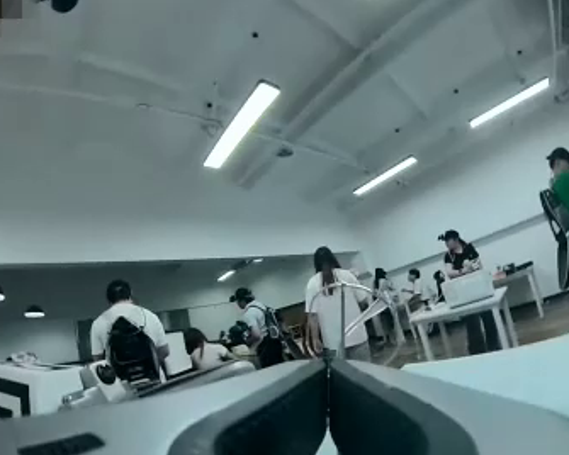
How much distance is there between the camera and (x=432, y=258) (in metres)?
4.131

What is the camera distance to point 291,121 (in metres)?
3.435

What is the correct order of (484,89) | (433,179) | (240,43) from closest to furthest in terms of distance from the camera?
1. (240,43)
2. (484,89)
3. (433,179)

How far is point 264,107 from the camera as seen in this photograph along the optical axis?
2141 millimetres

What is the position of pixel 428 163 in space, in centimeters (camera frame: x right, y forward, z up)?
(248.3, 396.5, 114.5)

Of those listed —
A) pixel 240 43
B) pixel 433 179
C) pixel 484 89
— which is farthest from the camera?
pixel 433 179

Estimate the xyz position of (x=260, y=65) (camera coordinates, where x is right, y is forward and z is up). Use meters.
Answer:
(-0.308, 2.621, 1.793)

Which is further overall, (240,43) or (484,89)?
(484,89)

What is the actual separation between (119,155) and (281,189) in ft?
8.490

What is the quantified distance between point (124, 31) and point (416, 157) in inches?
176.35

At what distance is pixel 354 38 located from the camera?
233.1 cm

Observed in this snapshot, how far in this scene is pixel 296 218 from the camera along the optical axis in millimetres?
4578

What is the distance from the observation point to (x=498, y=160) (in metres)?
3.248

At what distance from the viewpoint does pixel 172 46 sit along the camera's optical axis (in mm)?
2261

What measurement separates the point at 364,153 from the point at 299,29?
7.803ft

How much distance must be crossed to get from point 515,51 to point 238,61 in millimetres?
3508

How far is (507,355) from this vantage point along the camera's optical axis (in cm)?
61.8

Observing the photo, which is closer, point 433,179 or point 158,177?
point 158,177

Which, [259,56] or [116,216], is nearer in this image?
[259,56]

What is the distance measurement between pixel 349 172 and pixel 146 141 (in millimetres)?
3205

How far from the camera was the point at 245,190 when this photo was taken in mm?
4154

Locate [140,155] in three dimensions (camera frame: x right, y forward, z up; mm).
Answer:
(-2013, 3366, 993)

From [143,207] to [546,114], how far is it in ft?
19.888
